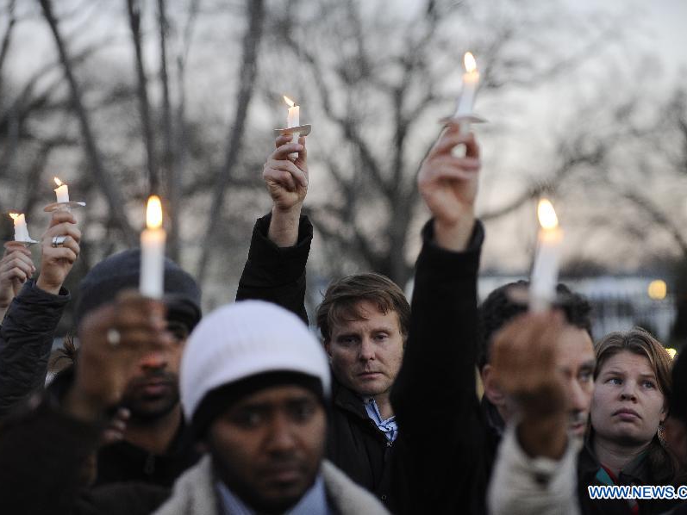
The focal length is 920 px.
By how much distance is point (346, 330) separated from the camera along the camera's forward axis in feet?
12.4

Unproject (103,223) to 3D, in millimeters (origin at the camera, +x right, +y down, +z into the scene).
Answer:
(-6444, -916, 24668)

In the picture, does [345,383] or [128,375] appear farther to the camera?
[345,383]

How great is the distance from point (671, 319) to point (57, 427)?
19635mm

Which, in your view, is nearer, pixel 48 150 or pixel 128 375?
pixel 128 375

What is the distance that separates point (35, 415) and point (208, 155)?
66.9ft

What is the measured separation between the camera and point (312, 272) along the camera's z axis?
21.4m

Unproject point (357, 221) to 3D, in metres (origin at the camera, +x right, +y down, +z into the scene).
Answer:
(0.30, -0.79, 20.35)

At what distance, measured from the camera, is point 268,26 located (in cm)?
1442

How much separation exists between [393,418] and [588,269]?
91.2 ft

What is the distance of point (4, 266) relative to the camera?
151 inches

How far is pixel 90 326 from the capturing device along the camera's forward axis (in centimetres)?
175

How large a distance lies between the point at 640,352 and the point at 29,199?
2061cm

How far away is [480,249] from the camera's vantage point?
2075mm

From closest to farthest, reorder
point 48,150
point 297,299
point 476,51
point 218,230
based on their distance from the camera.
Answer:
point 297,299 → point 476,51 → point 218,230 → point 48,150

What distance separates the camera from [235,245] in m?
22.0

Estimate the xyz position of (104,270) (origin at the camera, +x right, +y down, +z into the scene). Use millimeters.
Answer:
(-703, 39, 2700)

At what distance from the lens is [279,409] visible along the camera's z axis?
203 centimetres

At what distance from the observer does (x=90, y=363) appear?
5.83ft

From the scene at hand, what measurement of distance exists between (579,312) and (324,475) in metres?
0.98

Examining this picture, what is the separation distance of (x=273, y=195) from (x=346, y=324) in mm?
854

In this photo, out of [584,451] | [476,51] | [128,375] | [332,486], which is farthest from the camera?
[476,51]

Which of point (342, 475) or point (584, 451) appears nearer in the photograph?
point (342, 475)
